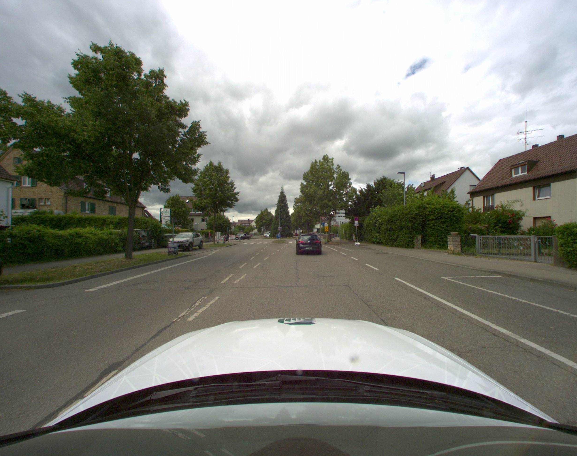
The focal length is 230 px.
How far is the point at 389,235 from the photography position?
64.4 ft

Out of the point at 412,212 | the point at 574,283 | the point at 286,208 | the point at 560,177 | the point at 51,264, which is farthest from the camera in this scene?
the point at 286,208

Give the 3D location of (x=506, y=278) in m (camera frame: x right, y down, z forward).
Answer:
(6.76, 1.53, 6.88)

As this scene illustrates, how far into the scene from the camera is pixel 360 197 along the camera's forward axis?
28321 mm

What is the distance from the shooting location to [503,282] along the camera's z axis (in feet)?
20.6

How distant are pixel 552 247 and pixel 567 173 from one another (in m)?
17.9

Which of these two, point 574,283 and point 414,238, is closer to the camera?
point 574,283

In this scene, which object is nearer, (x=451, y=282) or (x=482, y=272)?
(x=451, y=282)

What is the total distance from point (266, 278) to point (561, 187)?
2686 cm

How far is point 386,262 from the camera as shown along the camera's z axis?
10897mm

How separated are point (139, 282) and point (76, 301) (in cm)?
210

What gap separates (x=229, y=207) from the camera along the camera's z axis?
2891 cm

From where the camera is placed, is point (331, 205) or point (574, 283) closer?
point (574, 283)

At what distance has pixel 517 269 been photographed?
301 inches

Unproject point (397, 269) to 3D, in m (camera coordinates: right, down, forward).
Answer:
(4.33, 1.62, 8.92)

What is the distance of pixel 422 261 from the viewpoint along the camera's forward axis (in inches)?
428

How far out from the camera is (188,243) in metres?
20.1

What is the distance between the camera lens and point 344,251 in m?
17.3

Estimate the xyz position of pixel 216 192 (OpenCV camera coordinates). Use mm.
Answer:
(-8548, -4211, 27681)

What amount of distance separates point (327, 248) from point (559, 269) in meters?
14.0

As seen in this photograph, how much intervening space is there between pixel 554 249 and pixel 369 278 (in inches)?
276

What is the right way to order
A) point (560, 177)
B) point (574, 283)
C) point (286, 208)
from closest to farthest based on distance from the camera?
1. point (574, 283)
2. point (560, 177)
3. point (286, 208)

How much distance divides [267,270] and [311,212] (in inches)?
2678
